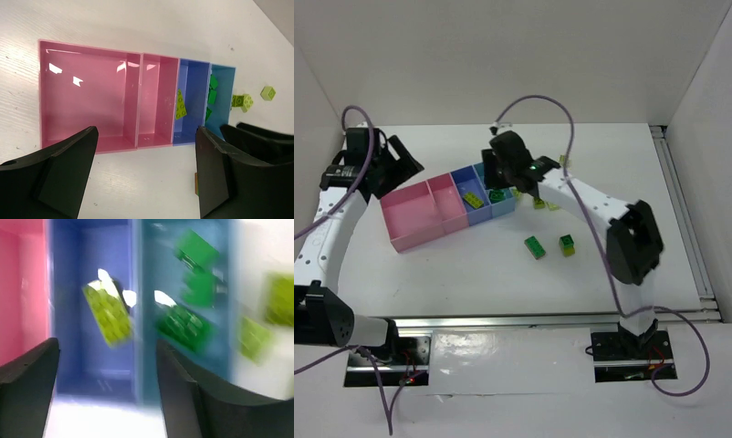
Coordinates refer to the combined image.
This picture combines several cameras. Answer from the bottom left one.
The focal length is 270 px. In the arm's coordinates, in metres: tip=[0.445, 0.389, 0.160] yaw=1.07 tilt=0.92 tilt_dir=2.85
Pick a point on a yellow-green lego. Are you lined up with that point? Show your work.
Yellow-green lego: pixel (109, 313)
Going straight down, the gripper lands at: (131, 336)
Error right in the picture: about -0.031 m
Error up in the picture: about 0.019 m
Picture right, in the arm's axes = (cos(yaw), sin(yaw)) = (cos(1.07), sin(1.07)) = (0.480, 0.877)
Picture up, in the arm's axes = (-sin(yaw), cos(yaw)) = (-0.877, 0.480)
Move = error right * picture right + error up * picture up = -0.031 * (0.480, 0.877) + 0.019 * (-0.877, 0.480) = (-0.032, -0.018) m
Goal = tip + move = (0.445, 0.389) + (-0.032, -0.018) = (0.413, 0.371) m
Distance to move = sqrt((-0.032)^2 + (-0.018)^2) = 0.037 m
Lined up (within 0.02 m)? 0.037 >= 0.02, so no
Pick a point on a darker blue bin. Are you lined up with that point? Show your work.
Darker blue bin: pixel (70, 252)
Going straight down, the gripper lands at: (131, 336)
Error right in the picture: about -0.070 m
Error up in the picture: about 0.080 m
Picture right, in the arm's axes = (cos(yaw), sin(yaw)) = (cos(1.07), sin(1.07)) = (0.480, 0.877)
Picture up, in the arm's axes = (-sin(yaw), cos(yaw)) = (-0.877, 0.480)
Move = error right * picture right + error up * picture up = -0.070 * (0.480, 0.877) + 0.080 * (-0.877, 0.480) = (-0.104, -0.023) m
Goal = tip + move = (0.445, 0.389) + (-0.104, -0.023) = (0.341, 0.366) m
Distance to move = sqrt((-0.104)^2 + (-0.023)^2) = 0.107 m
Lined up (within 0.02 m)? 0.107 >= 0.02, so no
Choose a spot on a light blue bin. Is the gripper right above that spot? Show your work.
Light blue bin: pixel (219, 225)
Going straight down, the gripper lands at: (131, 336)
Error right in the picture: about 0.072 m
Error up in the picture: about 0.101 m
Picture right, in the arm's axes = (cos(yaw), sin(yaw)) = (cos(1.07), sin(1.07)) = (0.480, 0.877)
Picture up, in the arm's axes = (-sin(yaw), cos(yaw)) = (-0.877, 0.480)
Move = error right * picture right + error up * picture up = 0.072 * (0.480, 0.877) + 0.101 * (-0.877, 0.480) = (-0.054, 0.112) m
Goal = tip + move = (0.445, 0.389) + (-0.054, 0.112) = (0.391, 0.501) m
Distance to move = sqrt((-0.054)^2 + 0.112^2) = 0.124 m
Lined up (within 0.02 m)? 0.124 >= 0.02, so no
